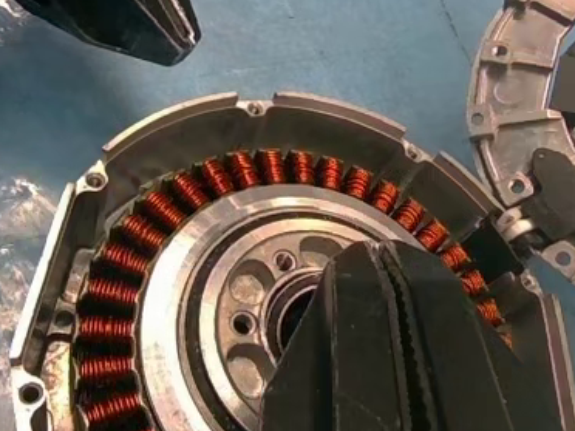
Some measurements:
how far is it the surface at (391, 212) to the surface at (418, 258)
Options: 33mm | 72mm | 153mm | 16mm

33mm

Who's closer to the camera, the surface at (337, 62) or the surface at (118, 275)?
Options: the surface at (118, 275) | the surface at (337, 62)

the surface at (118, 275)

How much distance separates the camera from the surface at (356, 133)?
Options: 194mm | 123mm

123mm

Estimate the camera's range to the surface at (391, 212).
Options: 394mm | 69mm | 124mm | 221mm

124mm

